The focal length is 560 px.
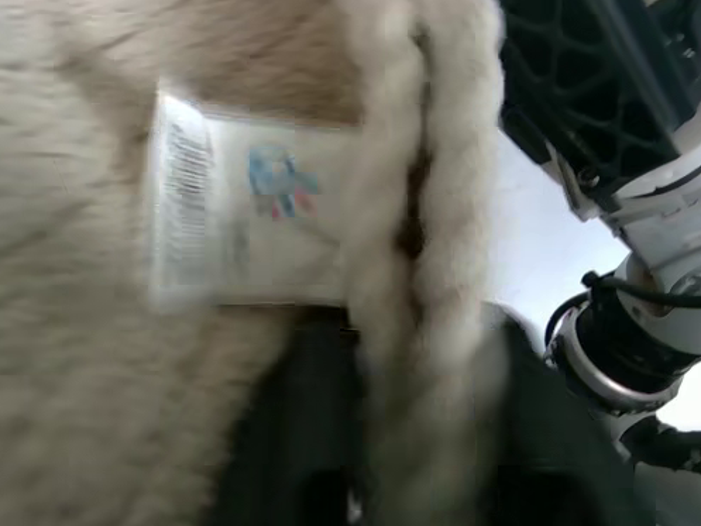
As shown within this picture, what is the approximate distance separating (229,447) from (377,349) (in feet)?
0.088

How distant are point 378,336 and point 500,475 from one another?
0.021m

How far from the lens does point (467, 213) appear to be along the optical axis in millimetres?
68

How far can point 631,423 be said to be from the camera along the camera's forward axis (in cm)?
30.4

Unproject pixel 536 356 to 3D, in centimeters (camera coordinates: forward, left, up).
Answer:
(7.0, -2.3, -1.2)

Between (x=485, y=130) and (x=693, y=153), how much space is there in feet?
0.265

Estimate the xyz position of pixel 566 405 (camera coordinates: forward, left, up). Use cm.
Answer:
(6.5, -2.5, -1.7)

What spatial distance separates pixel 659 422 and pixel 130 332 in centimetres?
31.8

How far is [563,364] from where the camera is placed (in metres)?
0.299

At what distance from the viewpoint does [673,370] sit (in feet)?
0.891

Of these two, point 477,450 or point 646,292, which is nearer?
point 477,450

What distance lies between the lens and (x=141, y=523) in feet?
0.228

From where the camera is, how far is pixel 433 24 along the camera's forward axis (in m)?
0.077

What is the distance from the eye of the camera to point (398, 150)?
7.1cm

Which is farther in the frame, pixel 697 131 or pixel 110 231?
pixel 697 131

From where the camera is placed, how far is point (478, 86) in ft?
0.237

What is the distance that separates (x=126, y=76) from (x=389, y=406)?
7.7 centimetres

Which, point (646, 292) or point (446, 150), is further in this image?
point (646, 292)

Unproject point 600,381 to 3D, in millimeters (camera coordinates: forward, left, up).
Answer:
(288, -130, -62)

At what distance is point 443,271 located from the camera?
0.220 ft

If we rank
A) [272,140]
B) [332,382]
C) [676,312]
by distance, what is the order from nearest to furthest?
[332,382], [272,140], [676,312]

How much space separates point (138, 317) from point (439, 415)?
0.150 ft

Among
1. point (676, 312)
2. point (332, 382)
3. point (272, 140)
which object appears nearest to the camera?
point (332, 382)
